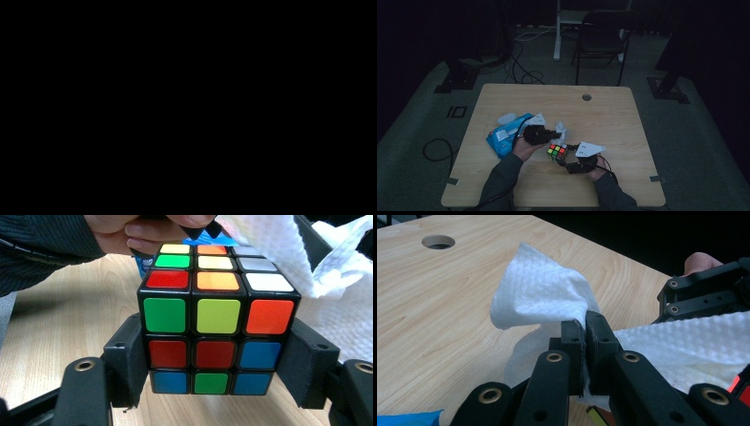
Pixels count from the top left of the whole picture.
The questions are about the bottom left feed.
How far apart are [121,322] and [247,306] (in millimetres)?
193

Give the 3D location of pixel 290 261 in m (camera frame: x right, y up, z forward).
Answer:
(0.055, 0.031, 0.107)

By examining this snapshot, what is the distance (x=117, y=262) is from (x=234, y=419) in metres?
0.304

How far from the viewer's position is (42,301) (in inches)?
10.48

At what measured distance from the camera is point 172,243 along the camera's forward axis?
0.560 ft

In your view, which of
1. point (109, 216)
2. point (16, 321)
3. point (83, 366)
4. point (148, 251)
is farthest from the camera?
point (16, 321)

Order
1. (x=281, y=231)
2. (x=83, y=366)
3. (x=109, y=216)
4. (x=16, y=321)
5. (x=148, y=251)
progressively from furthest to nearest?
(x=16, y=321) → (x=148, y=251) → (x=109, y=216) → (x=281, y=231) → (x=83, y=366)

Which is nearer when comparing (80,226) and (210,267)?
(210,267)

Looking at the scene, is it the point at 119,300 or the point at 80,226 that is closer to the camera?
the point at 80,226

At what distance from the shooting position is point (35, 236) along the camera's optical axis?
6.54 inches

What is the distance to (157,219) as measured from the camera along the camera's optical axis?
15.5cm

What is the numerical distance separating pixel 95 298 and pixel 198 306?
0.776 ft

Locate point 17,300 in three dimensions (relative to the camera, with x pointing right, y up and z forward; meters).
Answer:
(-0.216, 0.026, 0.266)

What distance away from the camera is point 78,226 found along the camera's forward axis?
0.160 meters

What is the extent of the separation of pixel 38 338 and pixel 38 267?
0.076 metres

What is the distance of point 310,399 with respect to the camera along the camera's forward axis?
74 millimetres

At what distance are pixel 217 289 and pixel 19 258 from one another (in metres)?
0.196

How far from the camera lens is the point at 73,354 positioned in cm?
20.4

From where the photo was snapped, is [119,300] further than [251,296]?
Yes

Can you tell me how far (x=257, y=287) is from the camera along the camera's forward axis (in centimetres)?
7.5

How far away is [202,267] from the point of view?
0.088m

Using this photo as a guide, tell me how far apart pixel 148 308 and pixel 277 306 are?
4.7cm

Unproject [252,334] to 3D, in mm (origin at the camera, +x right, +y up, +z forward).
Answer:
(26, -5, 81)
